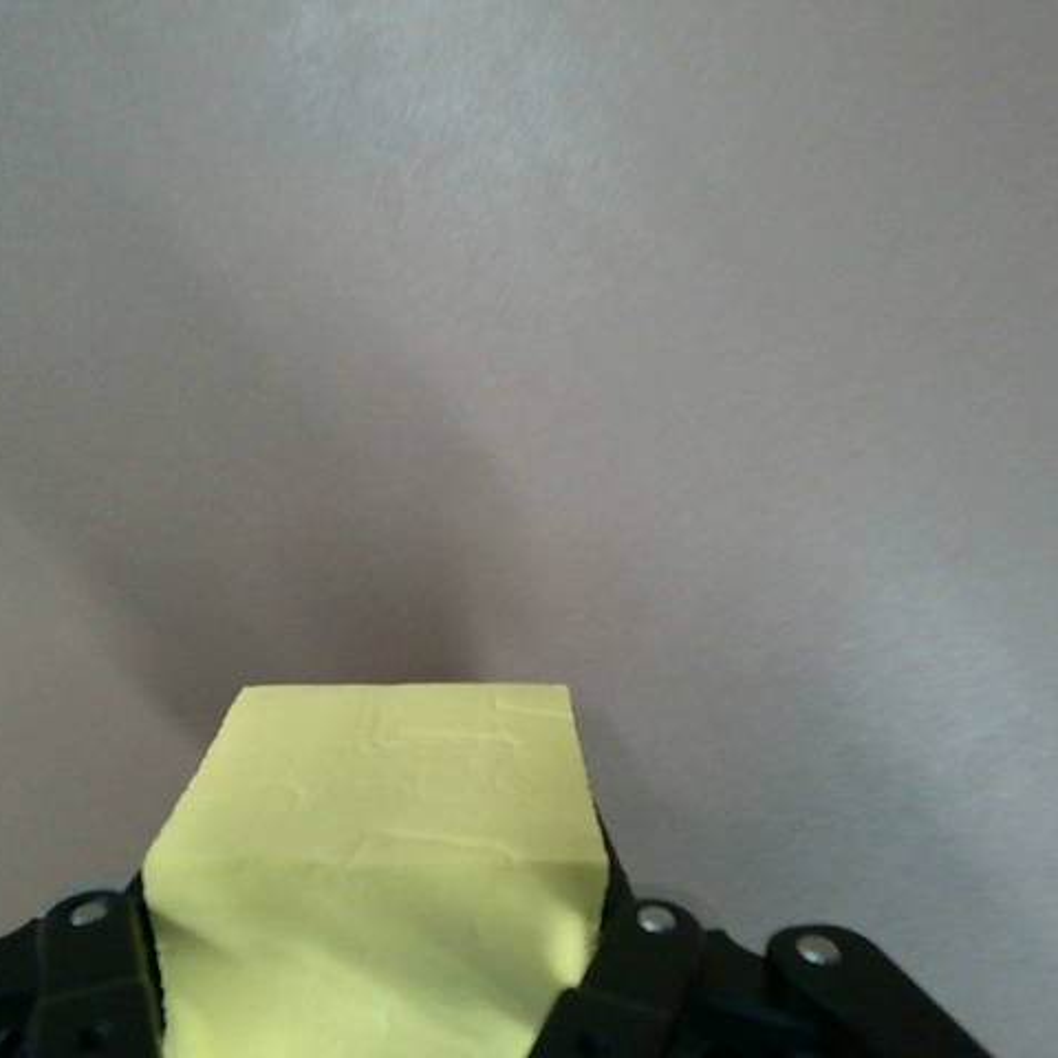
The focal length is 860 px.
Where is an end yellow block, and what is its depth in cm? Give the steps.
Pixel: (378, 869)
Edge pixels: (144, 871), (607, 871)
Size in the image = 607 - 144 = 463 px
Physical size: about 6.2 cm
Depth = focal length * physical size / size in the image = 860 * 6.2 / 463 = 11.5 cm
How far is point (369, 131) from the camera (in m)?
0.19
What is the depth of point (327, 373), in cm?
20.3
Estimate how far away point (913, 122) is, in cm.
17.7
